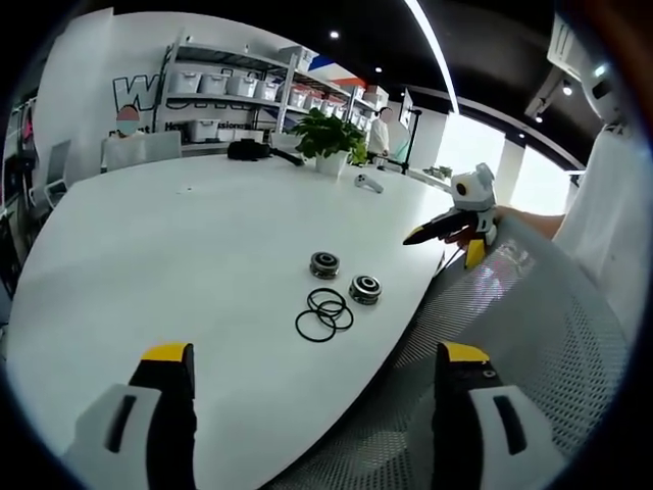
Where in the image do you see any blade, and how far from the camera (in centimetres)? Not in frame.
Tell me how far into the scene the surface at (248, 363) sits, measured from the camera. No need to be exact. About 16 centimeters.
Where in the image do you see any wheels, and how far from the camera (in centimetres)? (363, 288), 26 centimeters
